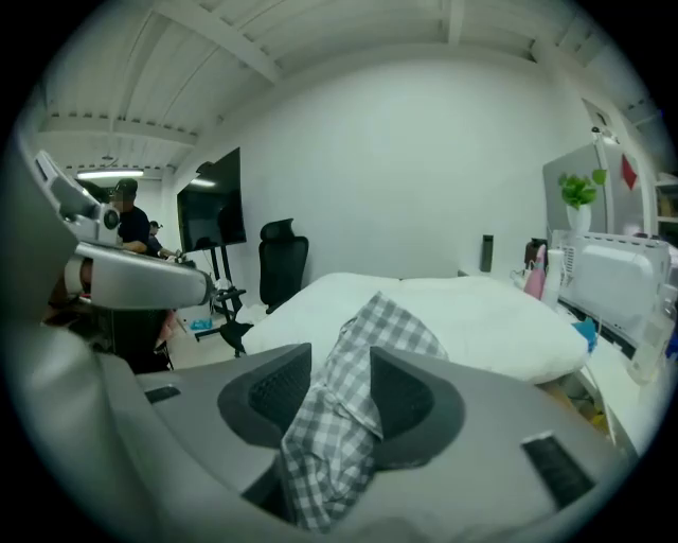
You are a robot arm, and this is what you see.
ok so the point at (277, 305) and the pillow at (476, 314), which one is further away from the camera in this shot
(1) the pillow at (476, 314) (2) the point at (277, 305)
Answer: 2
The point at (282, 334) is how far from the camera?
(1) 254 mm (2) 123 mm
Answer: 1
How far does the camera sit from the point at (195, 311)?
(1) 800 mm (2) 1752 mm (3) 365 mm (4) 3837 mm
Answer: 2
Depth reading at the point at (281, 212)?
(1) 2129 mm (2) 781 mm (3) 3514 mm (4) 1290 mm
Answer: 4
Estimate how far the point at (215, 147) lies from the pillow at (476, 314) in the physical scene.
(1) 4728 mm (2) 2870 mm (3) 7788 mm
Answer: 2
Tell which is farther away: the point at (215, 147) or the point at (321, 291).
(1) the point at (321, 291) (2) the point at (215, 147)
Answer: 2
